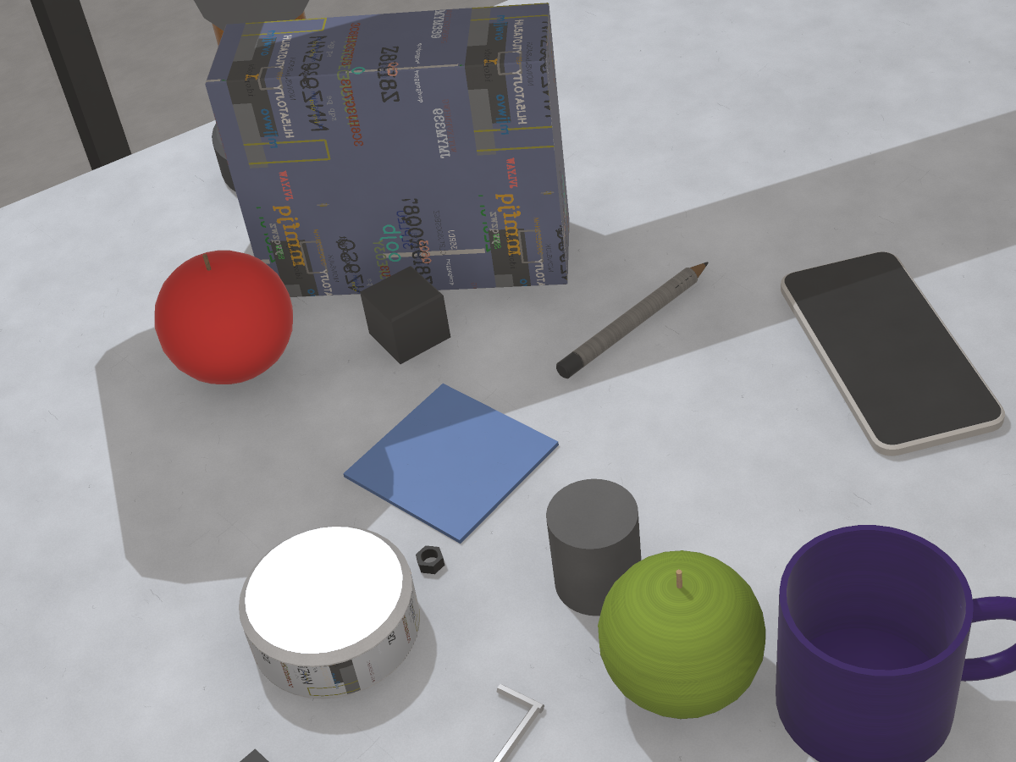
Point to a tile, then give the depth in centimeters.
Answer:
(451, 461), 81.2 centimeters

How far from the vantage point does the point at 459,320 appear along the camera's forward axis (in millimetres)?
900

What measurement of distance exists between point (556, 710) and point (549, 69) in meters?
0.355

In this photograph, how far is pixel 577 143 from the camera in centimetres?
102.0

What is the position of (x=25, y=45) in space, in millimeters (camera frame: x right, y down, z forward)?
(-936, -652, 2880)

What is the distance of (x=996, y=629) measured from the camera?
2.301 ft

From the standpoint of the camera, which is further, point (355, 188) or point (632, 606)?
point (355, 188)

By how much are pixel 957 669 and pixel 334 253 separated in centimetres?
45.5

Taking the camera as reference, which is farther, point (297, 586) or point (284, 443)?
point (284, 443)

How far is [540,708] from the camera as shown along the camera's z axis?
0.692 meters

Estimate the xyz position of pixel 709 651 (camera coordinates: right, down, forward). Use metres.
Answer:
(0.087, 0.117, 0.639)

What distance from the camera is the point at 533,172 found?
0.855 metres

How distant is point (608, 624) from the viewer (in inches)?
26.05

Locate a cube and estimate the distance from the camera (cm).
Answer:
(405, 314), 85.6 cm

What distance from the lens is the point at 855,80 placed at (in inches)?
40.96

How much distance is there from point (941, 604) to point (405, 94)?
39.5cm

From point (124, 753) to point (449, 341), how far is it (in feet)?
1.016

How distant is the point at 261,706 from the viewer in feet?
2.340

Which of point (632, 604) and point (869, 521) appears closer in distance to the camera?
point (632, 604)
